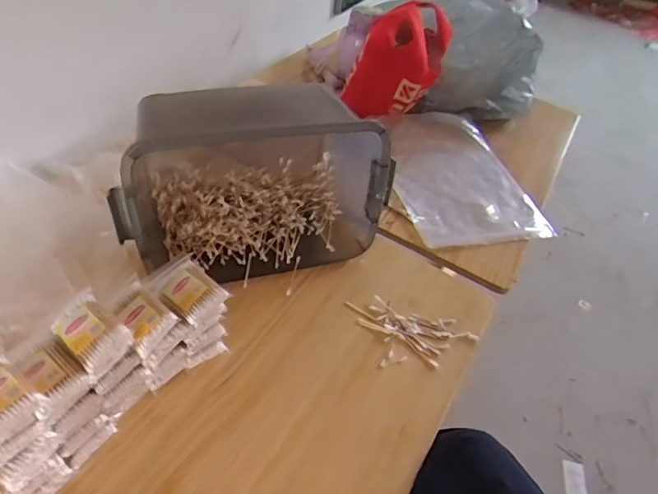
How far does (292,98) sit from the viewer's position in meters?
0.743

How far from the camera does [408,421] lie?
61.6cm

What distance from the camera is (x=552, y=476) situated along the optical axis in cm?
125.4

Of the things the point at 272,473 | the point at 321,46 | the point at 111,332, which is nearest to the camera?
the point at 111,332

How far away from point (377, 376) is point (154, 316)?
0.312 meters

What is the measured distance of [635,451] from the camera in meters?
1.326

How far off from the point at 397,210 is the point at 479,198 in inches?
7.71

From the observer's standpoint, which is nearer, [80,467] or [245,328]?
[80,467]

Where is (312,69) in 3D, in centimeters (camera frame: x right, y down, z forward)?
(-4.5, -50.2, 132.5)

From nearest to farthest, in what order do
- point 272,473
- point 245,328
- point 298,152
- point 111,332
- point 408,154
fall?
point 111,332 < point 272,473 < point 245,328 < point 298,152 < point 408,154

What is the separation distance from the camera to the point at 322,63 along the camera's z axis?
1.276 m

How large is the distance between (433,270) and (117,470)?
551mm

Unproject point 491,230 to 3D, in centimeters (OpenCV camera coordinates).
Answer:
(34.0, -3.4, 97.9)

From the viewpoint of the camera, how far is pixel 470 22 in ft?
3.951

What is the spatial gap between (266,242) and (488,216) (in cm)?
49.2

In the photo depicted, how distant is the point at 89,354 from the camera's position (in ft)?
1.635

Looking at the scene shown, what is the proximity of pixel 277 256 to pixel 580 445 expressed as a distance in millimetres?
1098

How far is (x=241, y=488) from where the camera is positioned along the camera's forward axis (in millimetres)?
544

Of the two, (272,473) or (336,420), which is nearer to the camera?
(272,473)

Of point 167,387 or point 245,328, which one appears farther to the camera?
point 245,328

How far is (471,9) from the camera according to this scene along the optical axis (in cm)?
117.3

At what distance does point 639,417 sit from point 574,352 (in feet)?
1.194

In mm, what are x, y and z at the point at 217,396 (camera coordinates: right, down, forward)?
(-145, 195, 610)
